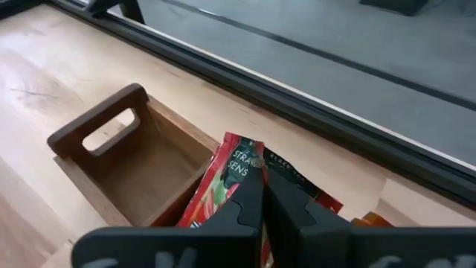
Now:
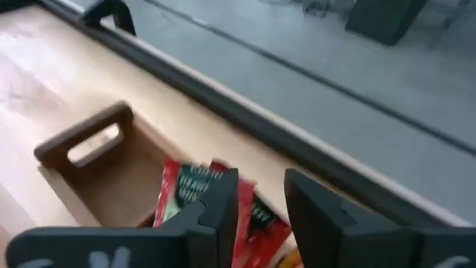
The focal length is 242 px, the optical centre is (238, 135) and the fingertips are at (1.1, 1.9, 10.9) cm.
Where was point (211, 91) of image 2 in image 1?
[225, 69]
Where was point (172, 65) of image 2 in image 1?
[183, 47]
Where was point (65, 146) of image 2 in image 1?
[79, 134]
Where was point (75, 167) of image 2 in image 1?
[92, 156]
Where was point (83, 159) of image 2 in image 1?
[100, 148]
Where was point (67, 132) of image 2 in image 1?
[79, 119]
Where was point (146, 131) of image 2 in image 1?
[161, 113]
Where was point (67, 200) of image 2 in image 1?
[86, 190]
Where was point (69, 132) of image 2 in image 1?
[81, 118]
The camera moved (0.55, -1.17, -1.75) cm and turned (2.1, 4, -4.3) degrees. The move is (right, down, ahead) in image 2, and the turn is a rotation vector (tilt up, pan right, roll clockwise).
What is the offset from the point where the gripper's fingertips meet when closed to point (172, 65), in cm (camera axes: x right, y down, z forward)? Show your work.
Same point in image 1: (183, 47)
Lens distortion: small
With the camera's turn undone = (183, 47) rotated by (-2.1, -4, 4.3) degrees = (172, 51)
Shift in y = 51 - 65 = -14 px
Pixels from centre = 51 - 135 = -84 px
Depth = (focal length * move down - pixels from centre * move ahead) / shift = (242 * (-1.17) - (-84) * (-1.75)) / (-14) = (-283.14 - 147) / (-14) = -430.14 / (-14) = 30.7 cm
Right of the camera = (x - centre x) * depth / focal length = (172 - 238) * 30.7 / 242 = -8.4 cm
Down from the camera = (y - centre y) * depth / focal length = (65 - 135) * 30.7 / 242 = -8.9 cm
From the fingertips = (right, down, depth) - fingertips = (-8.4, -8.9, 30.7) - (1.1, 1.9, 10.9) = (-9.5, -10.8, 19.8) cm
Between the fingers? no
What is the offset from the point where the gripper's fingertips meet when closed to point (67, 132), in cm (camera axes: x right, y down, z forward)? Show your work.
Same point in image 1: (79, 119)
Lens distortion: small
With the camera's turn undone = (79, 119) rotated by (-2.1, -4, 4.3) degrees = (56, 114)
Shift in y = 114 - 132 = -18 px
Pixels from centre = 114 - 135 = -21 px
Depth = (focal length * move down - pixels from centre * move ahead) / shift = (242 * (-1.17) - (-21) * (-1.75)) / (-18) = (-283.14 - 36.75) / (-18) = -319.89 / (-18) = 17.8 cm
Right of the camera = (x - centre x) * depth / focal length = (67 - 238) * 17.8 / 242 = -12.6 cm
Down from the camera = (y - centre y) * depth / focal length = (132 - 135) * 17.8 / 242 = -0.2 cm
From the fingertips = (right, down, depth) - fingertips = (-12.6, -0.2, 17.8) - (1.1, 1.9, 10.9) = (-13.7, -2.1, 6.9) cm
Between the fingers? no
